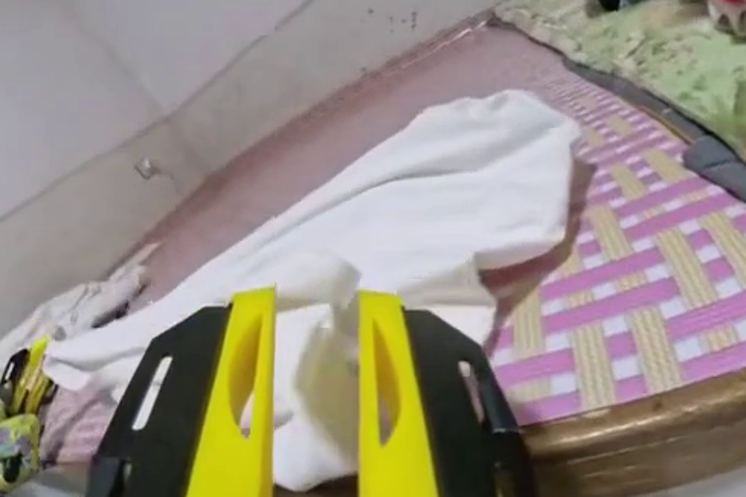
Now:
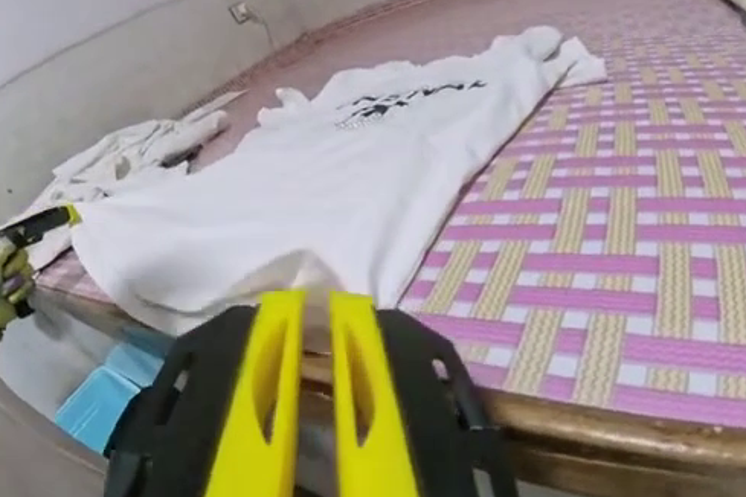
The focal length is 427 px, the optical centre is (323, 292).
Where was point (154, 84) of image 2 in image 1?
[78, 249]
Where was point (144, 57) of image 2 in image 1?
[63, 224]
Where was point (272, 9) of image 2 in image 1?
[174, 159]
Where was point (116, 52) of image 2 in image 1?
[37, 224]
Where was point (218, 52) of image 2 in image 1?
[132, 209]
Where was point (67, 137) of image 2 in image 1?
[4, 312]
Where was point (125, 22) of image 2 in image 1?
[41, 193]
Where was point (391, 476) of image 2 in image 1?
moved
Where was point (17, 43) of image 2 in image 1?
out of view
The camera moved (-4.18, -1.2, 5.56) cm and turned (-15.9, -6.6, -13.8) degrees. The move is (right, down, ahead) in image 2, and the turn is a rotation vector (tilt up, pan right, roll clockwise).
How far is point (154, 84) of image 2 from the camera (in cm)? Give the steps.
Same point in image 1: (78, 249)
Lens distortion: too large to triangulate
Estimated depth ≈ 151.5 cm
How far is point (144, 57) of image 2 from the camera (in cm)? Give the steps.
Same point in image 1: (63, 224)
Lens distortion: too large to triangulate
Estimated depth ≈ 146.6 cm
